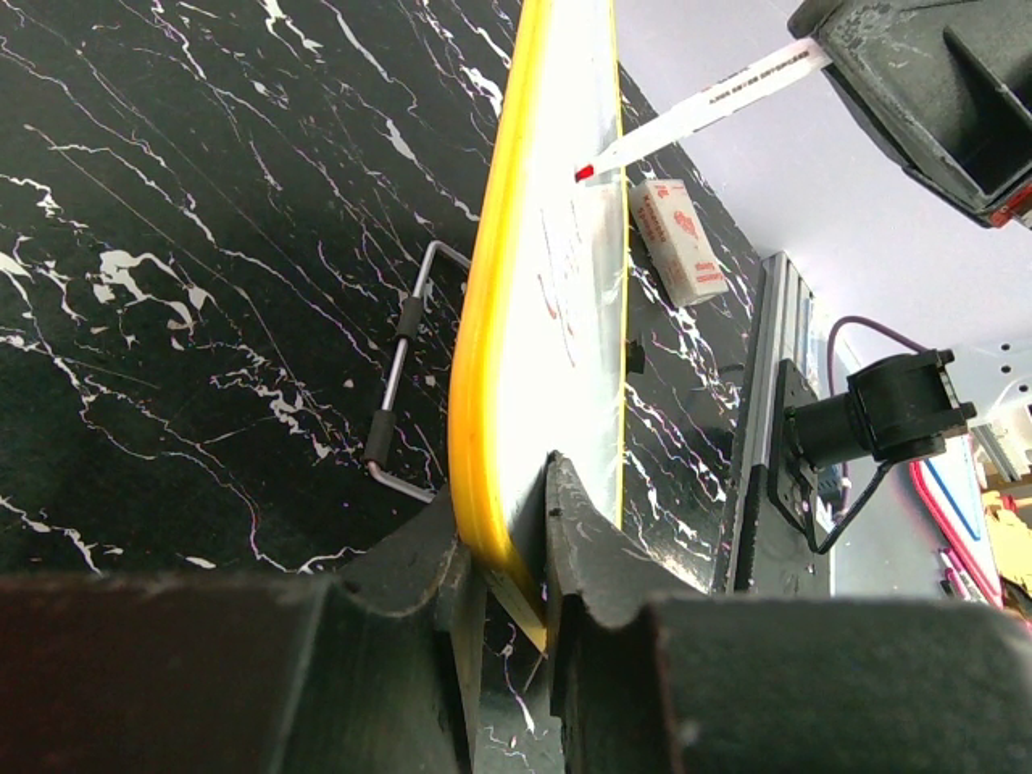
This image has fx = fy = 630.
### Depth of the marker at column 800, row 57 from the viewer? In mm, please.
183

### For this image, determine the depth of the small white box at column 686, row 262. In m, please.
0.541

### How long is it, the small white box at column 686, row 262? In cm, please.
11.7

